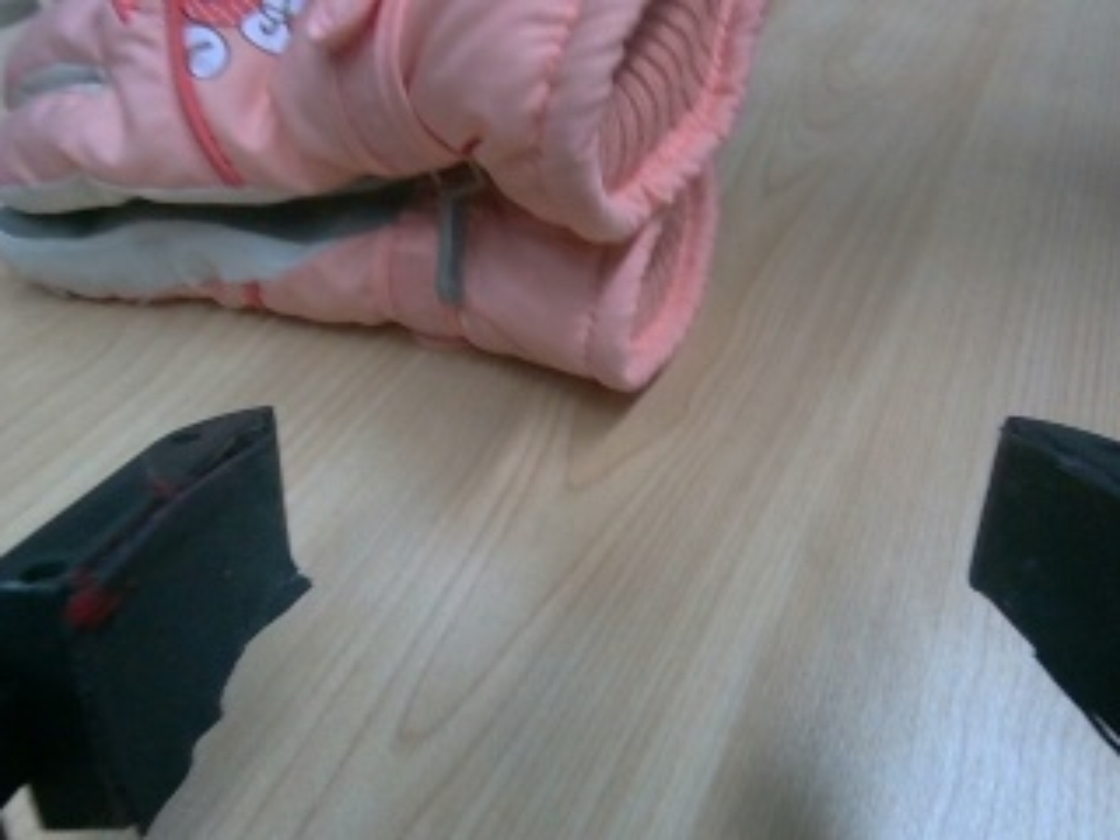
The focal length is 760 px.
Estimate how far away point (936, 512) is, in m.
0.154
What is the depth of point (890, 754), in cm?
12.2
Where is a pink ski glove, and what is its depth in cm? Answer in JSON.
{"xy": [187, 99], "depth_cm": 15.9}
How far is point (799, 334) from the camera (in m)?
0.192
